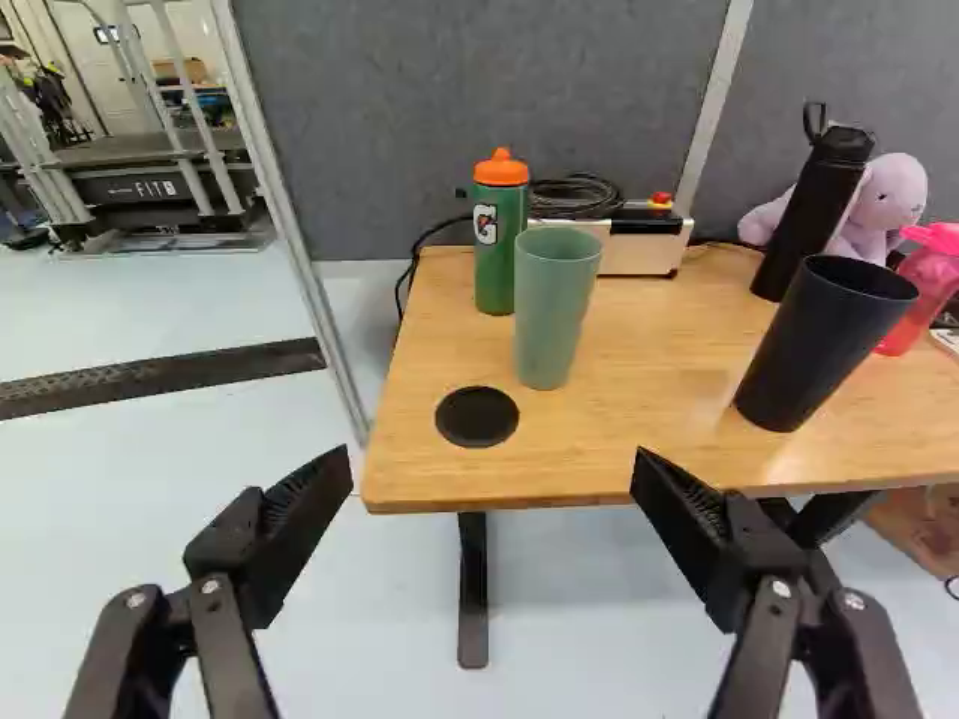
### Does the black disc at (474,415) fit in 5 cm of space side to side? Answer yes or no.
no

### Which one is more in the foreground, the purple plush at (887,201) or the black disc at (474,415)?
the black disc

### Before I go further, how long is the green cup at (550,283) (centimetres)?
around 17.9 cm

